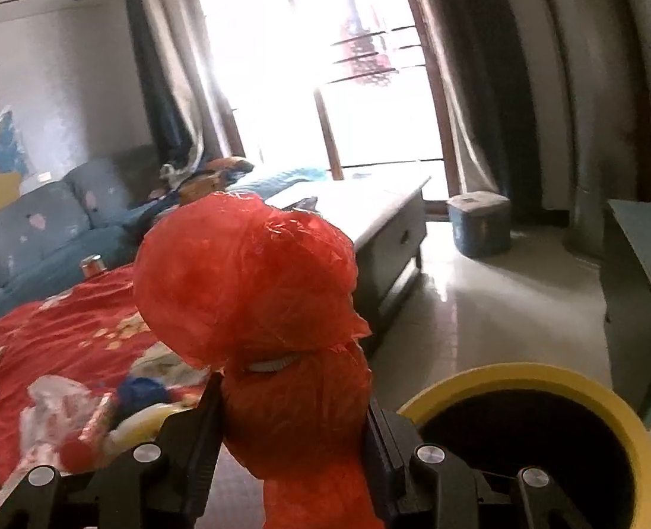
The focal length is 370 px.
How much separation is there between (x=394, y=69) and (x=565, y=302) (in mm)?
1657

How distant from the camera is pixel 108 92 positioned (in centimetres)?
268.6

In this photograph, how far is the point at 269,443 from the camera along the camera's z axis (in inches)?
3.55

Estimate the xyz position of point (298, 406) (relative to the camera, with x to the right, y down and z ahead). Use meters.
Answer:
(-0.007, 0.037, 0.090)

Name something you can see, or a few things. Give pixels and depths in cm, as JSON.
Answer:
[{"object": "red bag", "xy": [250, 290], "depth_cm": 9.2}, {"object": "pale floor", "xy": [499, 308], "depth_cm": 126.2}, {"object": "yellow-rimmed bin", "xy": [529, 380], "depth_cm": 31.1}, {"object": "blue sofa", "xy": [13, 243], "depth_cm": 180.1}, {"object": "red cloth", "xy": [54, 320], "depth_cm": 55.3}]

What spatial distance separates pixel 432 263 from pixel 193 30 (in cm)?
246.5

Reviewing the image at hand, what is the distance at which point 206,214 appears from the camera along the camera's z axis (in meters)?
0.105

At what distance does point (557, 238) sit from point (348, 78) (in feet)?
5.246

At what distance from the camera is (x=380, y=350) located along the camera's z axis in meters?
1.204

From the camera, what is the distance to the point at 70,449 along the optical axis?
0.177 metres

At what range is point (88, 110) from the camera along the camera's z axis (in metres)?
2.558

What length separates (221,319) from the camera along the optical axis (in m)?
0.092

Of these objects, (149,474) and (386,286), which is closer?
(149,474)

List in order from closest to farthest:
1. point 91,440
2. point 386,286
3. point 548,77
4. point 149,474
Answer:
point 149,474 < point 91,440 < point 386,286 < point 548,77

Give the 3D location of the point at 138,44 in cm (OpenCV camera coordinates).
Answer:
(-141.9, -180.3, 223.8)

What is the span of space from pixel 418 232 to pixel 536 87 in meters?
1.025

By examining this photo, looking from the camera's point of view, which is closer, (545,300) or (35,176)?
(545,300)

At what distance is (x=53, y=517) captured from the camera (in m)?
0.042
